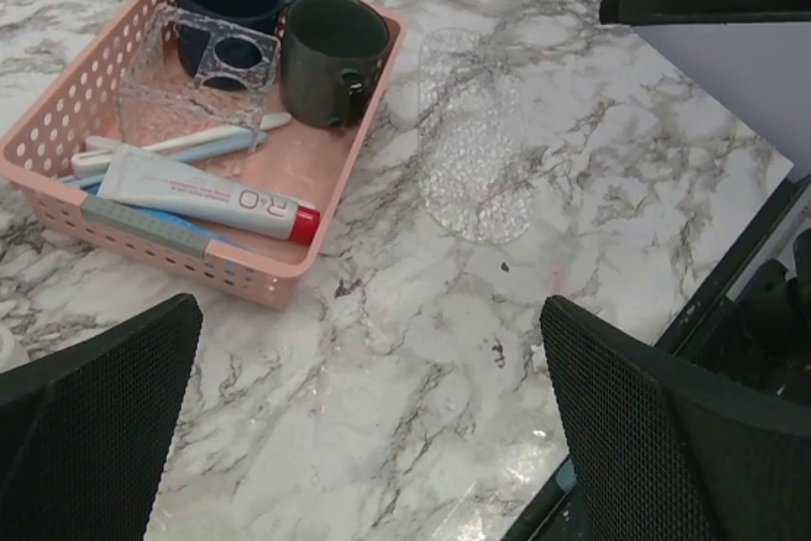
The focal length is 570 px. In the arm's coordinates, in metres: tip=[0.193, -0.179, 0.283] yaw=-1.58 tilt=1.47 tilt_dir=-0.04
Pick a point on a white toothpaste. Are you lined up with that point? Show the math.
White toothpaste: pixel (215, 201)
Where the gripper would land, going straight down: (272, 493)
Gap right in the picture ≈ -0.069 m
Gap up in the picture ≈ 0.194 m
Picture right, in the arm's axes = (cos(yaw), sin(yaw)) = (cos(-1.58), sin(-1.58)) = (-0.009, -1.000)
Picture up, in the arm's axes = (-sin(yaw), cos(yaw)) = (1.000, -0.009)
Move = gap right * picture right + gap up * picture up = -0.069 * (-0.009, -1.000) + 0.194 * (1.000, -0.009) = (0.195, 0.067) m
Goal = tip + move = (0.193, -0.179) + (0.195, 0.067) = (0.388, -0.112) m
Length of the move = sqrt(0.195^2 + 0.067^2) = 0.206 m
Lined up (within 0.02 m)? 0.206 >= 0.02, so no
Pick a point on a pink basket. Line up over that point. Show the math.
Pink basket: pixel (142, 234)
Where the gripper would land, going straight down: (272, 493)
Gap right in the picture ≈ -0.103 m
Gap up in the picture ≈ 0.133 m
Picture right, in the arm's axes = (cos(yaw), sin(yaw)) = (cos(-1.58), sin(-1.58)) = (-0.009, -1.000)
Picture up, in the arm's axes = (-sin(yaw), cos(yaw)) = (1.000, -0.009)
Move = gap right * picture right + gap up * picture up = -0.103 * (-0.009, -1.000) + 0.133 * (1.000, -0.009) = (0.134, 0.102) m
Goal = tip + move = (0.193, -0.179) + (0.134, 0.102) = (0.327, -0.077) m
Length of the move = sqrt(0.134^2 + 0.102^2) = 0.168 m
Already lined up (within 0.02 m)? 0.168 >= 0.02, so no
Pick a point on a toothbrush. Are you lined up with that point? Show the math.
Toothbrush: pixel (200, 151)
Where the gripper would land, going straight down: (272, 493)
Gap right in the picture ≈ -0.089 m
Gap up in the picture ≈ 0.246 m
Picture right, in the arm's axes = (cos(yaw), sin(yaw)) = (cos(-1.58), sin(-1.58)) = (-0.009, -1.000)
Picture up, in the arm's axes = (-sin(yaw), cos(yaw)) = (1.000, -0.009)
Move = gap right * picture right + gap up * picture up = -0.089 * (-0.009, -1.000) + 0.246 * (1.000, -0.009) = (0.247, 0.087) m
Goal = tip + move = (0.193, -0.179) + (0.247, 0.087) = (0.440, -0.092) m
Length of the move = sqrt(0.247^2 + 0.087^2) = 0.262 m
Lined up (within 0.02 m)? 0.262 >= 0.02, so no
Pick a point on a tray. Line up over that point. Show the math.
Tray: pixel (474, 157)
Where the gripper would land, going straight down: (272, 493)
Gap right in the picture ≈ 0.162 m
Gap up in the picture ≈ 0.318 m
Picture right, in the arm's axes = (cos(yaw), sin(yaw)) = (cos(-1.58), sin(-1.58)) = (-0.009, -1.000)
Picture up, in the arm's axes = (-sin(yaw), cos(yaw)) = (1.000, -0.009)
Move = gap right * picture right + gap up * picture up = 0.162 * (-0.009, -1.000) + 0.318 * (1.000, -0.009) = (0.317, -0.165) m
Goal = tip + move = (0.193, -0.179) + (0.317, -0.165) = (0.510, -0.344) m
Length of the move = sqrt(0.317^2 + (-0.165)^2) = 0.357 m
Already lined up (within 0.02 m)? 0.357 >= 0.02, so no
